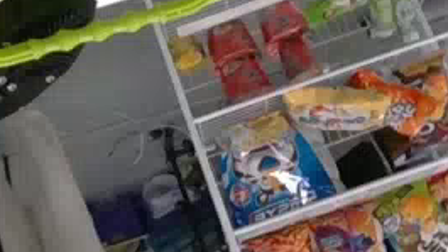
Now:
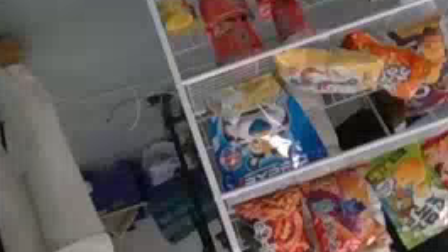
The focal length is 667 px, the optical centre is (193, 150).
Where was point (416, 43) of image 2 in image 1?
[421, 81]
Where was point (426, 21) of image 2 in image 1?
[430, 60]
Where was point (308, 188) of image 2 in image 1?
[317, 224]
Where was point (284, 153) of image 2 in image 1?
[293, 189]
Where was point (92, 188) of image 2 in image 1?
[95, 221]
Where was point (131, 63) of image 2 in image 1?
[134, 98]
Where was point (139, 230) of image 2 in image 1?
out of view
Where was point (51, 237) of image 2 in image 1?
out of view
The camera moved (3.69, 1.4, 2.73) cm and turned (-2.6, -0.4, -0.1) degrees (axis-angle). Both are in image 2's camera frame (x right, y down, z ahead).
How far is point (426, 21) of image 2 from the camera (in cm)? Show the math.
Same point in image 1: (430, 60)
Lens distortion: small
With the camera's turn undone = (430, 60) rotated by (2.6, 0.4, 0.1) degrees = (437, 29)
Parallax in x = 437 - 426 = 11 px
Pixels from centre = 437 - 193 = 244 px
Depth = (focal length * move right - pixels from centre * move ahead) / parallax = (667 * 3.69 - 244 * 2.73) / 11 = (2461.23 - 666.12) / 11 = 1795.11 / 11 = 163.2 cm
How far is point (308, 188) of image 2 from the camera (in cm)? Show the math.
Same point in image 1: (317, 224)
Lens distortion: small
With the camera's turn undone = (317, 224) rotated by (2.6, 0.4, 0.1) degrees = (321, 194)
Parallax in x = 321 - 308 = 13 px
Pixels from centre = 321 - 193 = 128 px
Depth = (focal length * move right - pixels from centre * move ahead) / parallax = (667 * 3.69 - 128 * 2.73) / 13 = (2461.23 - 349.44) / 13 = 2111.79 / 13 = 162.4 cm
